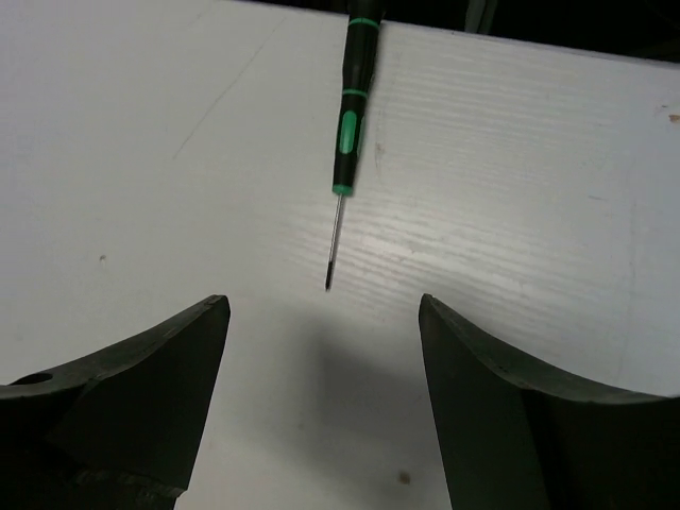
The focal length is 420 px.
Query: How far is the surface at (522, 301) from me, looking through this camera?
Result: Roughly 19.0 cm.
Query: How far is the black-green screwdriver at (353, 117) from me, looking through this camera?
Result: Roughly 20.5 cm.
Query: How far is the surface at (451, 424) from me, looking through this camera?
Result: Roughly 11.0 cm.
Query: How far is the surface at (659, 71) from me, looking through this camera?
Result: Roughly 18.4 cm.
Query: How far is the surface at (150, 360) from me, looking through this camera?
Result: Roughly 8.9 cm.
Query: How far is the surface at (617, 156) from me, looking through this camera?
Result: Roughly 18.5 cm.
